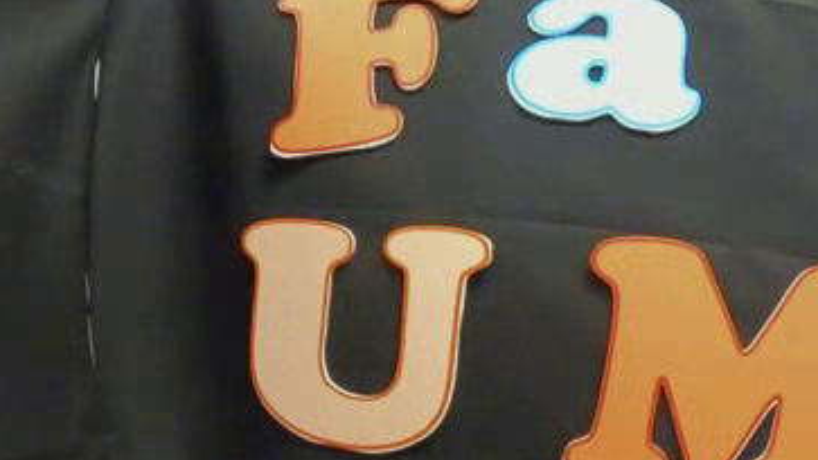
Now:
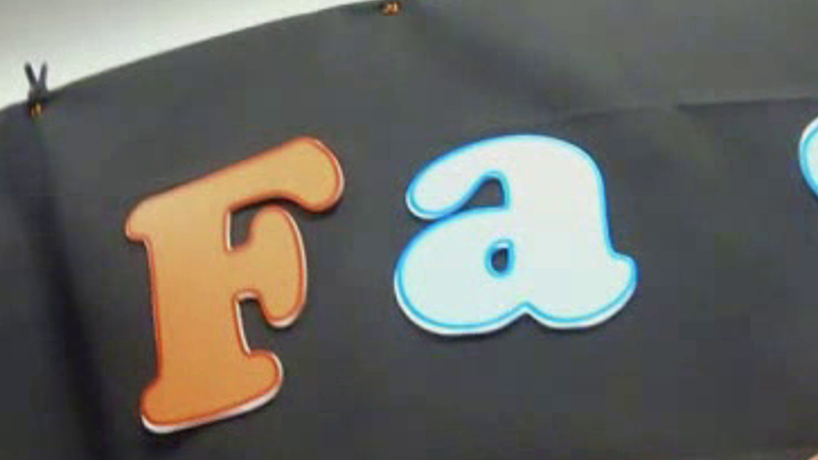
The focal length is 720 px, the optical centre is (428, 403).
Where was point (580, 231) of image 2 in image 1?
[662, 65]
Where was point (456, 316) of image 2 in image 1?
[553, 105]
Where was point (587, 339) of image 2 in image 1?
[653, 141]
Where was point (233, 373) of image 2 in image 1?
[359, 119]
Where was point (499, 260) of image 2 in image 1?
[594, 73]
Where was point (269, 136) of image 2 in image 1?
out of view
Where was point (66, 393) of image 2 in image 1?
[188, 128]
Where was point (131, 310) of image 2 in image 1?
[273, 64]
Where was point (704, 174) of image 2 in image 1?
[768, 48]
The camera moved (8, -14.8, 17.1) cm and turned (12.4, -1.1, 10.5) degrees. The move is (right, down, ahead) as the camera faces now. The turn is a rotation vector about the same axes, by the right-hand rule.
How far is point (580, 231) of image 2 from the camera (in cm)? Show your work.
Same point in image 1: (662, 65)
Lens distortion: too large to triangulate
Depth by eye ≈ 65.2 cm
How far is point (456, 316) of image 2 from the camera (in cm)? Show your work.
Same point in image 1: (553, 105)
Lens distortion: too large to triangulate
Depth by eye ≈ 66.2 cm
